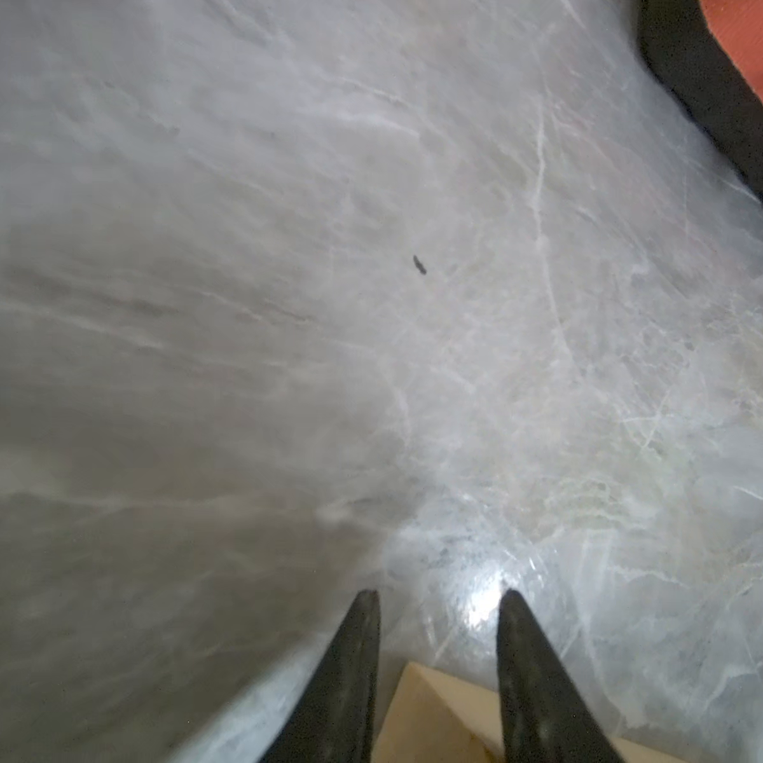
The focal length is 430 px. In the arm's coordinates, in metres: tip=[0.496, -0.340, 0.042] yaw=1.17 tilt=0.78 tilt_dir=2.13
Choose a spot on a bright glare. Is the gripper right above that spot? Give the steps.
Bright glare: at (481, 593)
Going straight down, the gripper lands at: (392, 588)
Offset right in the image ≈ 0.030 m
Offset up in the image ≈ -0.006 m
Image right, in the arm's axes = (cos(yaw), sin(yaw)) = (cos(1.17), sin(1.17)) = (0.390, 0.921)
Image up, in the arm's axes = (-sin(yaw), cos(yaw)) = (-0.921, 0.390)
Move = offset right × image right + offset up × image up = 0.030 × (0.390, 0.921) + (-0.006) × (-0.921, 0.390) = (0.017, 0.025) m
Target = tip + move = (0.496, -0.340) + (0.017, 0.025) = (0.513, -0.315) m
Length of the move = √(0.017² + 0.025²) = 0.030 m
Lined up (within 0.02 m)? 0.030 ≥ 0.02, so no
